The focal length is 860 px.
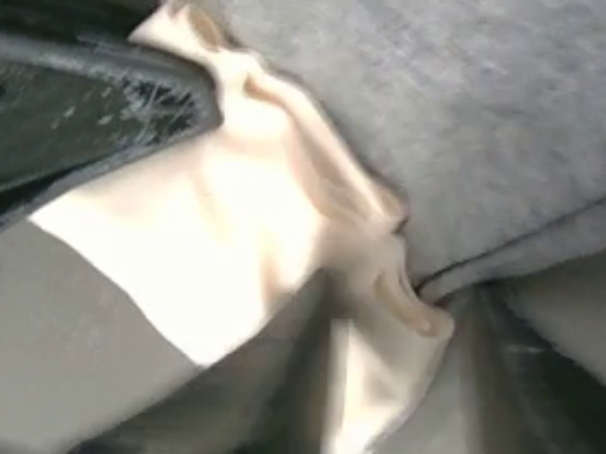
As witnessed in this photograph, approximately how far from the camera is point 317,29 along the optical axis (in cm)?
14.0

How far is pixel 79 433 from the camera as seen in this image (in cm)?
24.0

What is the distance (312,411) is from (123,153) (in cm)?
6.1

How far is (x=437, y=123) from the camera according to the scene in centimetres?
13.3

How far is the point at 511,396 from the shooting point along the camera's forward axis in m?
0.095

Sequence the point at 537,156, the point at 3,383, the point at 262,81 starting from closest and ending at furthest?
the point at 537,156
the point at 262,81
the point at 3,383

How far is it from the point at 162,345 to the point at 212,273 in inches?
2.22

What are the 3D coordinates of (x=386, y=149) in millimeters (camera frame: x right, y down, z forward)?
(14, -13, 141)

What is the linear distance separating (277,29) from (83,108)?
3.5 cm

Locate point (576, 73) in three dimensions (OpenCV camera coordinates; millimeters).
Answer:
(39, -22, 118)

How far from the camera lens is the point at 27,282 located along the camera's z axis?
22.6 cm

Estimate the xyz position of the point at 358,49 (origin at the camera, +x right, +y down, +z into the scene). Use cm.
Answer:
(0.9, -2.9, 13.7)

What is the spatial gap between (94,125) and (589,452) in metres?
0.104

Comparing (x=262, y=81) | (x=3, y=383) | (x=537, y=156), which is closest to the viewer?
(x=537, y=156)

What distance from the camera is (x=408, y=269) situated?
0.481ft

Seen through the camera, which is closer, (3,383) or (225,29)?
(225,29)

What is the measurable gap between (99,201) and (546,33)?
0.089 m

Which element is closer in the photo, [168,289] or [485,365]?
[485,365]

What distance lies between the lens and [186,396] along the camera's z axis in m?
0.093

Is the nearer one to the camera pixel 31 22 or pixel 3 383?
pixel 31 22

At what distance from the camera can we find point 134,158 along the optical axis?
15.6 cm

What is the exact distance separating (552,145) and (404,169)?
1.04 inches

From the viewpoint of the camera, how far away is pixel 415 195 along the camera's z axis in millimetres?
141
